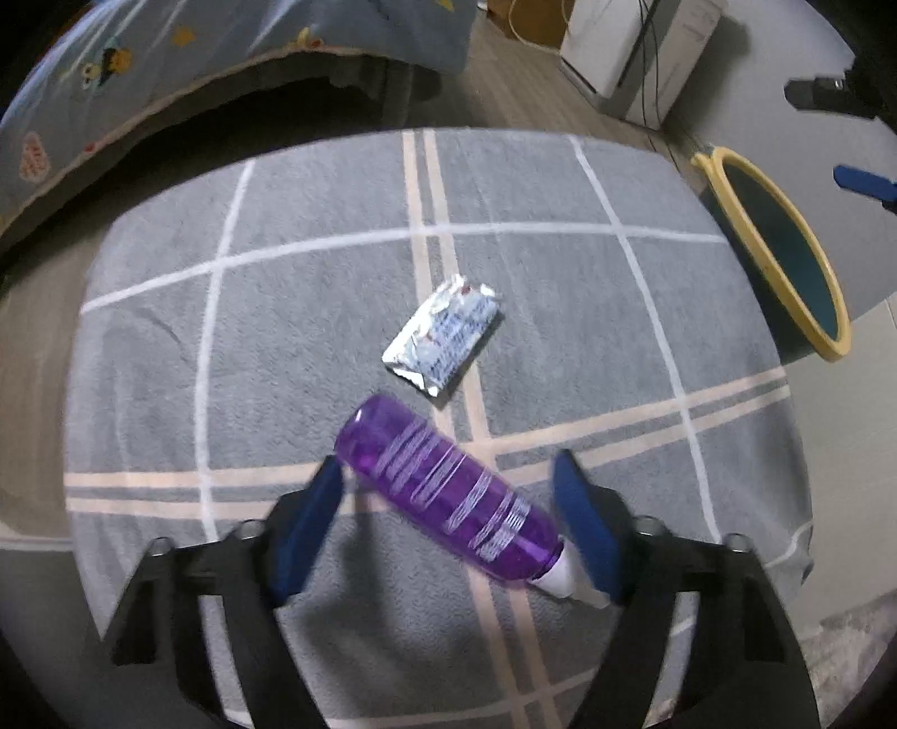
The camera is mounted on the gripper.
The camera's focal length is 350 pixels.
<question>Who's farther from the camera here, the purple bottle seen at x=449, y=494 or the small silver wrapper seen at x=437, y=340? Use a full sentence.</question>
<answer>From the camera's viewpoint, the farther of the purple bottle seen at x=449, y=494 and the small silver wrapper seen at x=437, y=340 is the small silver wrapper.</answer>
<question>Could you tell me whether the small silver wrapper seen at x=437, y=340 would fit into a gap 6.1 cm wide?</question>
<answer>yes</answer>
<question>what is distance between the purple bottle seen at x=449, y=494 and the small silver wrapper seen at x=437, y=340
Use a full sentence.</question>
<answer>The actual distance between the purple bottle seen at x=449, y=494 and the small silver wrapper seen at x=437, y=340 is close to 70 mm.</answer>
